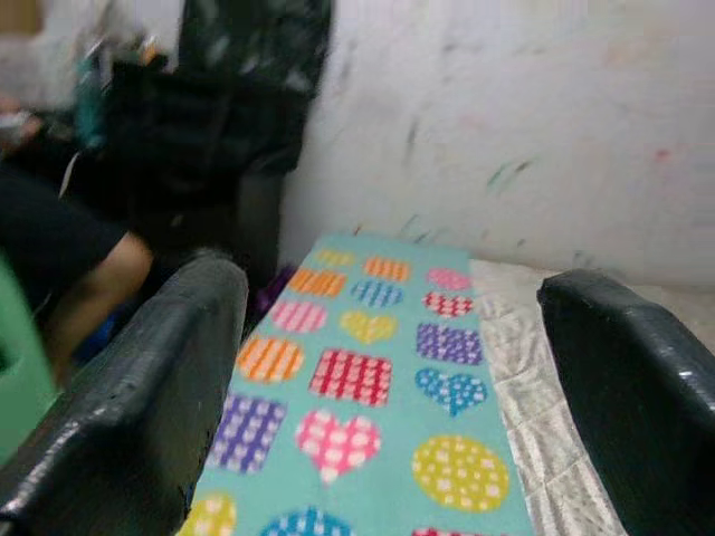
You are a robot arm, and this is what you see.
Input: Checking: how far is the point at column 310, row 278 from my camera right now, in inches? Answer in JSON.
Output: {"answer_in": 42.7}
Input: Check whether the distance from the camera to the point at column 215, row 120 exceeds 16 inches. Answer in JSON.
Output: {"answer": true}
Input: Which one is deeper in the image, the point at column 331, row 457 or the point at column 620, row 410? Answer in JSON.
Output: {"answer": "point at column 331, row 457"}
Input: Is the point at column 184, row 488 located more distant from the camera compared to the point at column 578, row 479? Answer in JSON.
Output: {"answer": false}
